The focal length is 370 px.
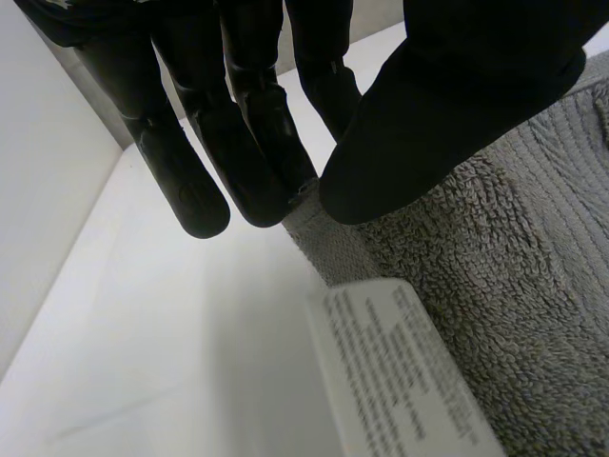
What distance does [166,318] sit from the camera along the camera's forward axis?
26.1cm

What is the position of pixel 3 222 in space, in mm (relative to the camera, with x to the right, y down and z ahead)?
(-279, -9, 342)

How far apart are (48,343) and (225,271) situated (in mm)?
155

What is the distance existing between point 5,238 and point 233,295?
0.797 ft

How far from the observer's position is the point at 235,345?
8.53 inches

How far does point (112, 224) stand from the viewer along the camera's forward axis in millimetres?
423

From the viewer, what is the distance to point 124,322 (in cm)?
27.6

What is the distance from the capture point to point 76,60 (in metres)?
0.574

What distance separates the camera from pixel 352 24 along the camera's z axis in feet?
2.014

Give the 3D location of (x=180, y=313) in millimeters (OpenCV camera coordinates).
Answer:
(-87, 57, 260)

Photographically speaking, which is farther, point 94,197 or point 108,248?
point 94,197

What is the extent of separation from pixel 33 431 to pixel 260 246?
18.0 cm

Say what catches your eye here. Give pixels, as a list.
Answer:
- white label (400, 372)

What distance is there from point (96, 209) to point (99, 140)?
165mm

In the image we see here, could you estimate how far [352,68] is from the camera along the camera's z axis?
53.1 centimetres

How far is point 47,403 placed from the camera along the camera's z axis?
23.7cm

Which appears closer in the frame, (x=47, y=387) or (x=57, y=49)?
(x=47, y=387)

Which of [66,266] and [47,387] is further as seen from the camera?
[66,266]
